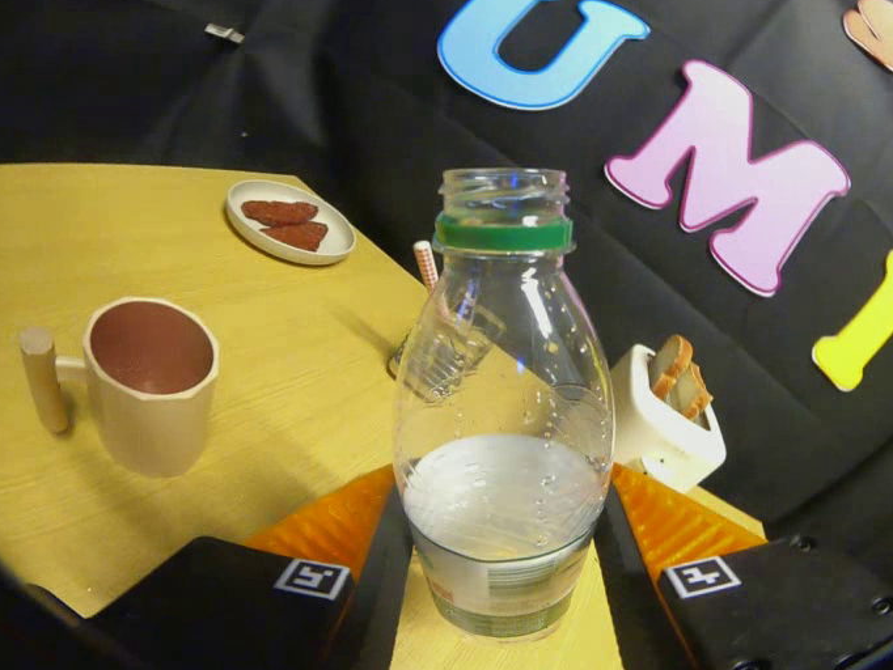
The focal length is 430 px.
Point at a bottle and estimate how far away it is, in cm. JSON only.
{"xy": [504, 389], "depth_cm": 9.2}
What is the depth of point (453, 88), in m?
0.678
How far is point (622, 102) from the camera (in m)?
0.613
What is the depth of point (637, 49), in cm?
59.1
